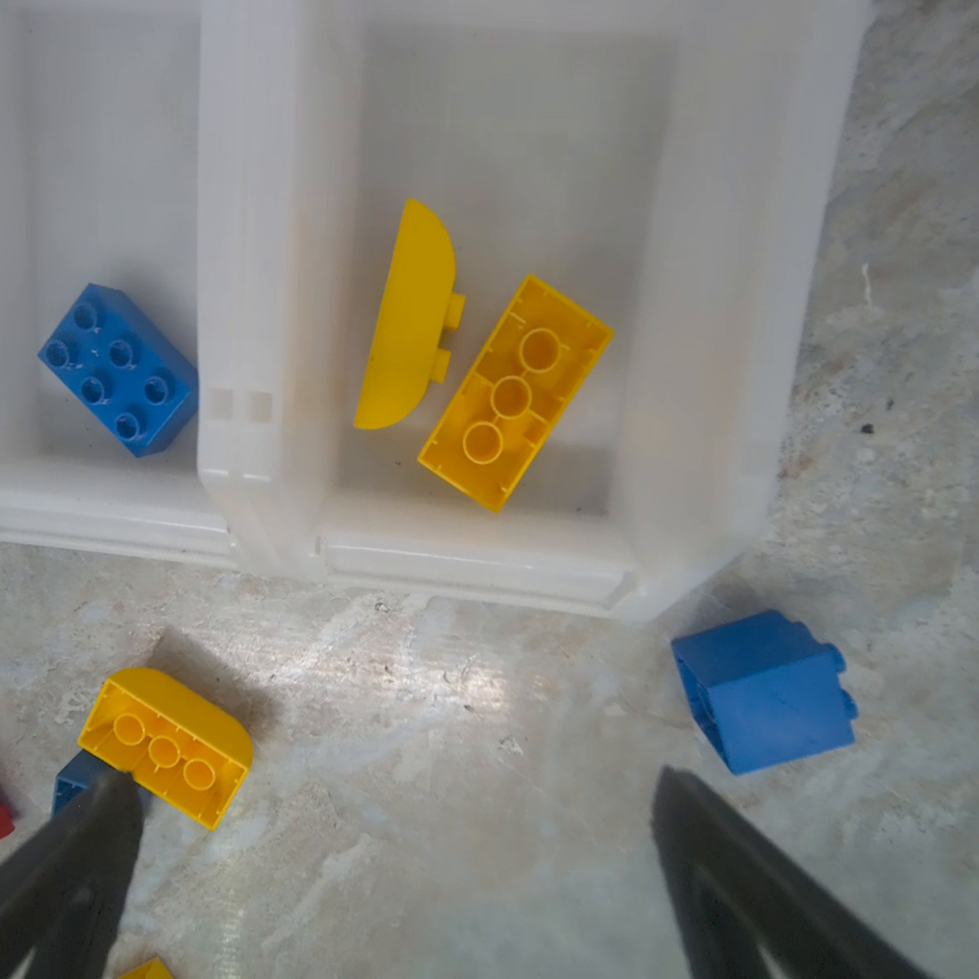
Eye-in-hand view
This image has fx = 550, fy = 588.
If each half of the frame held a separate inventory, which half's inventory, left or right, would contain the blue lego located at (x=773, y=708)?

right

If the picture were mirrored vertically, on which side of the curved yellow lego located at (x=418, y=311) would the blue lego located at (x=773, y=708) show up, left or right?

right

